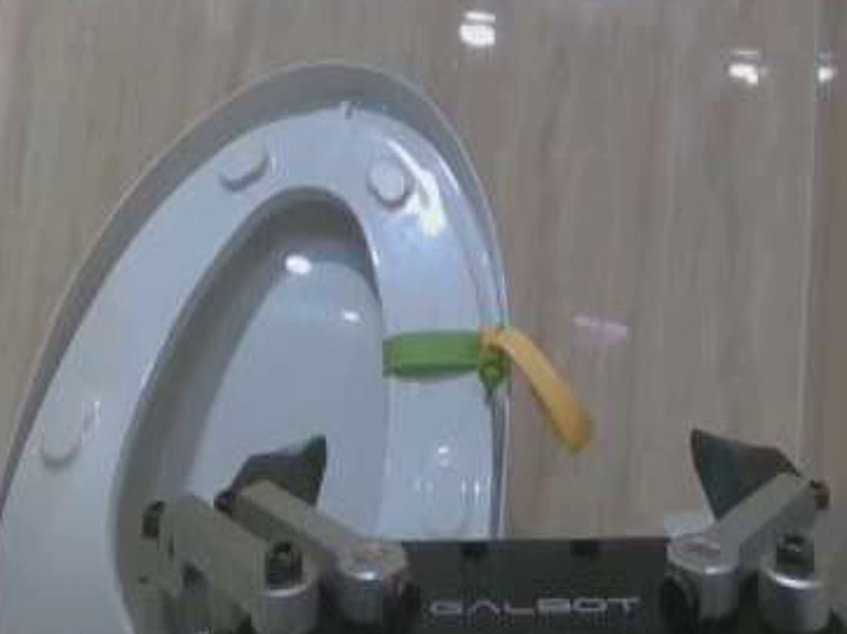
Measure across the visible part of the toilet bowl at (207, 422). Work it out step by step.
True span ≈ 35.8 cm
Edges: (21, 417), (504, 430)
Span in pixels = √((504 - 21)² + (430 - 417)²) = 483 px
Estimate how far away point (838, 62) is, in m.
0.850
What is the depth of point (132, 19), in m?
1.043
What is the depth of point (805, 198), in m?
0.899
